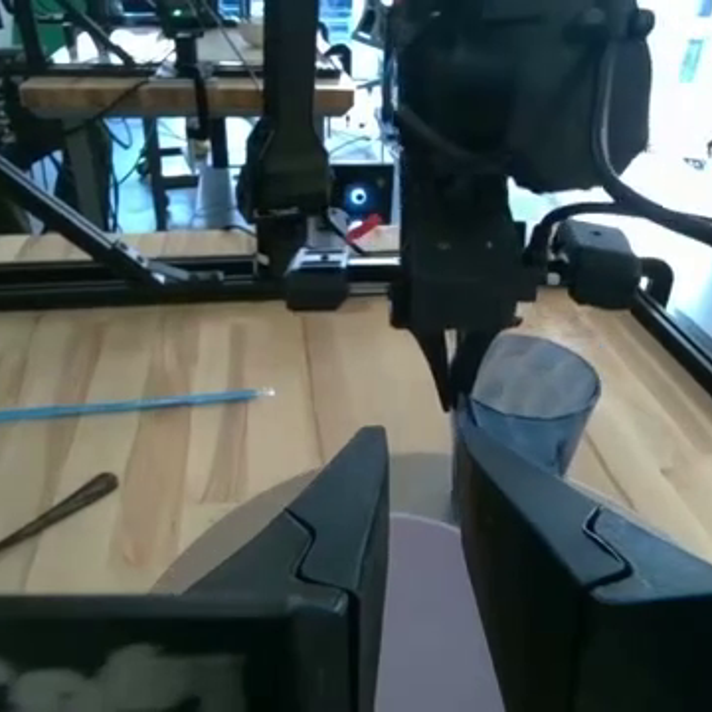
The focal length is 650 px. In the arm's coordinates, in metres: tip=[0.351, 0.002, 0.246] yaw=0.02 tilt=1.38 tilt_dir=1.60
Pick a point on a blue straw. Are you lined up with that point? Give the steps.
Blue straw: at (230, 396)
Spot straight below the gripper: below the picture
Gap right in the picture ~ -0.134 m
Gap up in the picture ~ 0.355 m
Picture right, in the arm's axes = (cos(yaw), sin(yaw)) = (cos(0.02), sin(0.02)) = (1.000, 0.020)
Picture up, in the arm's axes = (-sin(yaw), cos(yaw)) = (-0.020, 1.000)
Move = gap right * picture right + gap up * picture up = -0.134 * (1.000, 0.020) + 0.355 * (-0.020, 1.000) = (-0.141, 0.352) m
New position = tip + move = (0.351, 0.002) + (-0.141, 0.352) = (0.210, 0.354) m
Distance to move = sqrt((-0.141)**2 + 0.352**2) = 0.379 m
Lined up (within 0.02 m)? 0.379 >= 0.02, so no
